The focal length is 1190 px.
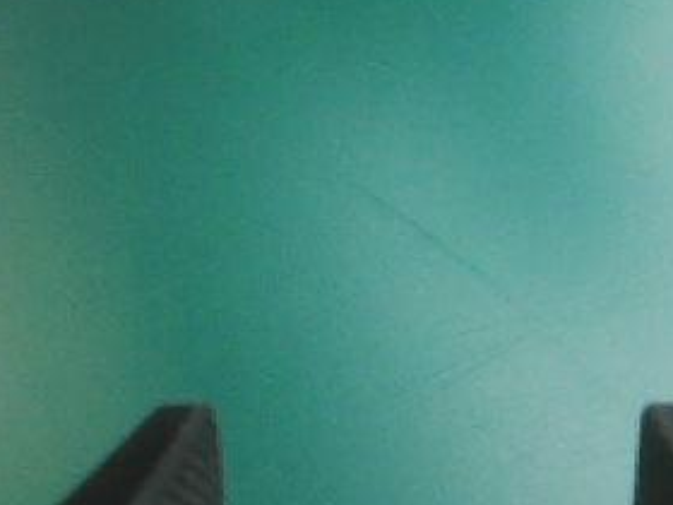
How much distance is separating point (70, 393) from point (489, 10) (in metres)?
0.23

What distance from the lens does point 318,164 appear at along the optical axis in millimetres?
495

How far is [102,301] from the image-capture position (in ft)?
1.61

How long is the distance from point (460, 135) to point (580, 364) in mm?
111

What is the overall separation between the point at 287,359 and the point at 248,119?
10.9cm

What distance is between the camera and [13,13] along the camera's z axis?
556mm

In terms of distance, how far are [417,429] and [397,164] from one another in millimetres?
110

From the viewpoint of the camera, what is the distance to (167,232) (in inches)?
19.58

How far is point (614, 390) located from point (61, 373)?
8.48 inches

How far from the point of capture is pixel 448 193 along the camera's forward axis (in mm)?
478

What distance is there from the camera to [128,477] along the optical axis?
102 mm

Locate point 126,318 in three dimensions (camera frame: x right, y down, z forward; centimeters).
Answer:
(-8.4, 2.6, 48.7)

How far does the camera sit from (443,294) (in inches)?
18.24

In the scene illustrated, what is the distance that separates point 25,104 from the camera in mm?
535

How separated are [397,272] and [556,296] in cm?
6.4

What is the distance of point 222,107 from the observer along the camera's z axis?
51.5 centimetres

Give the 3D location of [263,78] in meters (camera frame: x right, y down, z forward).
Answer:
(-0.032, -0.076, 0.516)

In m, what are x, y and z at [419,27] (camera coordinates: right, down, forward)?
(0.036, -0.098, 0.510)
